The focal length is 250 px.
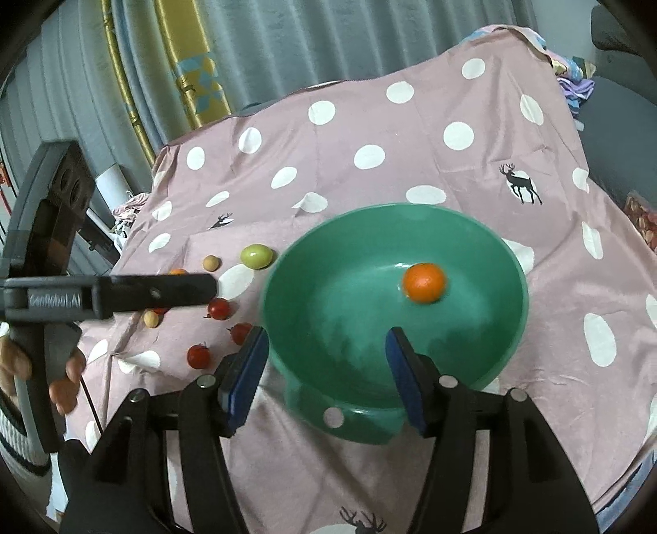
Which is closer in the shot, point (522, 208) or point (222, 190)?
point (522, 208)

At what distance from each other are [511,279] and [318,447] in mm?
195

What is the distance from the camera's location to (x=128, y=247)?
0.549 meters

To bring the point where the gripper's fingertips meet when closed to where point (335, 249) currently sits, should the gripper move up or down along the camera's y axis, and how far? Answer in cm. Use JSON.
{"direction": "up", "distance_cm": 5.6}

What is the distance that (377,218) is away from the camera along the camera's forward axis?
0.863 ft

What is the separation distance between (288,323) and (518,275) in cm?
19.2

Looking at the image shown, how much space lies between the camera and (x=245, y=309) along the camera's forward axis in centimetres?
30.2

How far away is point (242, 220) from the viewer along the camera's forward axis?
18.63 inches

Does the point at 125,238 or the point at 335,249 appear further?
the point at 125,238

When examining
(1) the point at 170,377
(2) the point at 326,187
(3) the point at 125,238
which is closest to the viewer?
(1) the point at 170,377

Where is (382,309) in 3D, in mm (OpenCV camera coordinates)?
(52, 42, 248)

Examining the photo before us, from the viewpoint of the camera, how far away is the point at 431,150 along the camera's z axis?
0.448 metres

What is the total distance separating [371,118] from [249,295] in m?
0.473

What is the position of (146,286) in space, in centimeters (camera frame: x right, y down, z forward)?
(-8.8, 0.9, 9.8)

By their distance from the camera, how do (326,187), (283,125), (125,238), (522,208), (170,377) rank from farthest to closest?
1. (125,238)
2. (283,125)
3. (326,187)
4. (522,208)
5. (170,377)

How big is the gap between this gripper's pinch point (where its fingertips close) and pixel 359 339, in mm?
109

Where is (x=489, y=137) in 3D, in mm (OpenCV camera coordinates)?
(316, -258, 377)

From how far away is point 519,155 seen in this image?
34.8 centimetres

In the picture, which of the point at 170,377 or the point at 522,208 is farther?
the point at 522,208

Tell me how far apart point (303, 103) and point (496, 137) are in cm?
46.2

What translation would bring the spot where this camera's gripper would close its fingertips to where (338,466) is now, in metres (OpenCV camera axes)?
(0.005, 0.108, 0.012)

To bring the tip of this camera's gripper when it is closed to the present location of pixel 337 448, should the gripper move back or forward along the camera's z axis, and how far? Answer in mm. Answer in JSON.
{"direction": "forward", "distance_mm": 29}

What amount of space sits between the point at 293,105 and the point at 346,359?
0.610 metres

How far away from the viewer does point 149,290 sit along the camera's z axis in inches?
3.87

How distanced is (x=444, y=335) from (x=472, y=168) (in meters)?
0.357

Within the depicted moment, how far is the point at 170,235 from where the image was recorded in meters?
0.532

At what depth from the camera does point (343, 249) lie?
0.893 feet
